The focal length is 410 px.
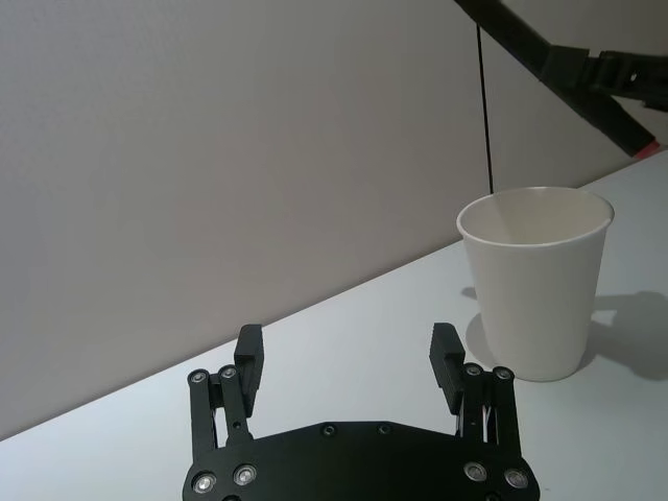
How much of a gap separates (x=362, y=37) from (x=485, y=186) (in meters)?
0.22

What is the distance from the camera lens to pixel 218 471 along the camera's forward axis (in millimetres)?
106

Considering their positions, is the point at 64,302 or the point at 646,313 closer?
the point at 646,313

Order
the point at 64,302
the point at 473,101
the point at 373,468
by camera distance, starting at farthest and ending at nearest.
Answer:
the point at 473,101 → the point at 64,302 → the point at 373,468

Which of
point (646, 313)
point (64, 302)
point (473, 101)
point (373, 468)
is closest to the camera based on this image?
point (373, 468)

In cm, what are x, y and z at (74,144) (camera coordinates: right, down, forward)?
(-19.6, -8.2, 30.9)

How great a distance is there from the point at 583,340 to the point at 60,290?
39.9 centimetres

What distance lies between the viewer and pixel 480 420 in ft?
0.44

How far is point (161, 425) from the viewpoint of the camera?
33.0 cm

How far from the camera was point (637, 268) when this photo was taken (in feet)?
1.19

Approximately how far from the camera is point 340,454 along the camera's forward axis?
10.9cm

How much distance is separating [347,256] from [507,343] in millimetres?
203

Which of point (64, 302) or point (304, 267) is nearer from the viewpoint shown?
point (64, 302)

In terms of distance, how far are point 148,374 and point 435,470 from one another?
14.15 inches

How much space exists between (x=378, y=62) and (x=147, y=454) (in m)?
0.39

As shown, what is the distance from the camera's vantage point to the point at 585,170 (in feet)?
1.78

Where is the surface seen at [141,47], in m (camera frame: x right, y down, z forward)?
(-0.144, -0.154, 0.306)

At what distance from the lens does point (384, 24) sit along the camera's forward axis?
375 mm

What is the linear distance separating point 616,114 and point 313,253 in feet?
0.93

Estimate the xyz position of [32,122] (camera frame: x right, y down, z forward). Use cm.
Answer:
(-21.8, -9.4, 29.5)

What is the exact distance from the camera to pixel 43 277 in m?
0.33

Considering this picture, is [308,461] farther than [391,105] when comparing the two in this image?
No

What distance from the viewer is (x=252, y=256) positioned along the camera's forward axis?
15.63 inches
